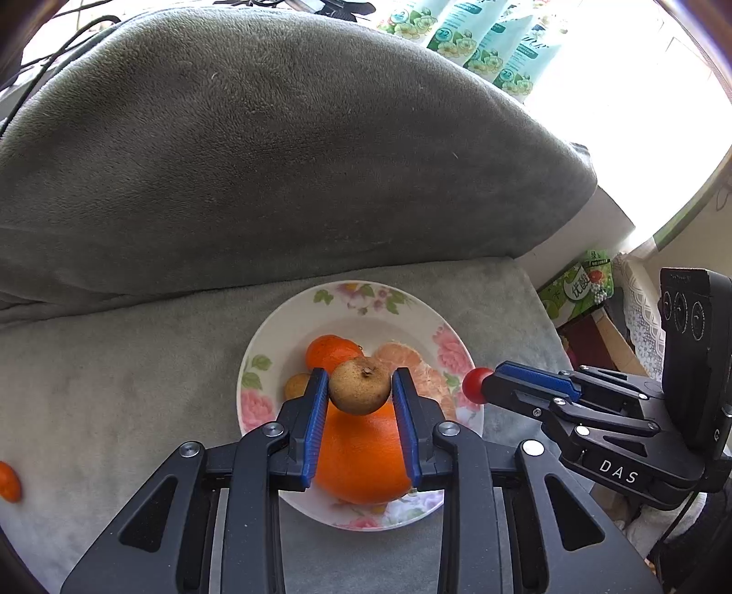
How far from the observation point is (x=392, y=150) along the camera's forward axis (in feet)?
0.49

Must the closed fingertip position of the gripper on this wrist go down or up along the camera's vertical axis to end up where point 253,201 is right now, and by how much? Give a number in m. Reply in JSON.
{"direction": "up", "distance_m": 0.091}

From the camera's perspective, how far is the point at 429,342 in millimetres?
226

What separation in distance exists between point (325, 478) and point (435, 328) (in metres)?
0.15

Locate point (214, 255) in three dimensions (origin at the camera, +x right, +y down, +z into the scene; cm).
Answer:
(-9.8, -3.2, 16.9)

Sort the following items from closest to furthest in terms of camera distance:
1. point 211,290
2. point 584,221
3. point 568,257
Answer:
1. point 211,290
2. point 584,221
3. point 568,257

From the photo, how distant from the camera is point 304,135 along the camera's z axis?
0.379 ft

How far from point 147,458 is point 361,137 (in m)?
0.24

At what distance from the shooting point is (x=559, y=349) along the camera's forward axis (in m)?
0.32

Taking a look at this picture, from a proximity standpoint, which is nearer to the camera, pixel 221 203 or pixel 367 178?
pixel 221 203

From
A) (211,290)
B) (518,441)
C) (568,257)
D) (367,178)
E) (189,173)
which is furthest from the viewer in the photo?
(568,257)

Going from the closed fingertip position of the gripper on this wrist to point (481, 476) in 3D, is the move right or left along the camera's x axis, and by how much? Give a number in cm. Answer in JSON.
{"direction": "right", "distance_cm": 3.1}

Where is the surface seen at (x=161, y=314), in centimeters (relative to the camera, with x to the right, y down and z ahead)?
(-15.5, 0.9, 17.8)

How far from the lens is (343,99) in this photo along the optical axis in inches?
4.22

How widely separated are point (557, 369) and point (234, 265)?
39.1cm

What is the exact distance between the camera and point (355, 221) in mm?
206

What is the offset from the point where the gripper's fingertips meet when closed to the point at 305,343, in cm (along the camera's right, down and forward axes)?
(-3.9, -0.6, 6.5)

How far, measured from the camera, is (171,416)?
14.8cm

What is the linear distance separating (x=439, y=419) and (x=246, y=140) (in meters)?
0.14

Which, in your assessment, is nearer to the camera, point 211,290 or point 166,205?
point 166,205

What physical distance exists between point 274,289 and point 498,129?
8.43 inches

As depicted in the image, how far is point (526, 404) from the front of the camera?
123 millimetres

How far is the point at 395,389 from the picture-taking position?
0.11m

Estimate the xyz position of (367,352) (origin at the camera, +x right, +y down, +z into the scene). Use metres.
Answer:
(0.005, 0.039, 0.218)

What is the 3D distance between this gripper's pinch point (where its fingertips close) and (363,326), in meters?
0.09

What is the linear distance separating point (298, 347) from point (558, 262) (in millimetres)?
678

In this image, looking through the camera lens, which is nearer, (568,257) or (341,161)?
(341,161)
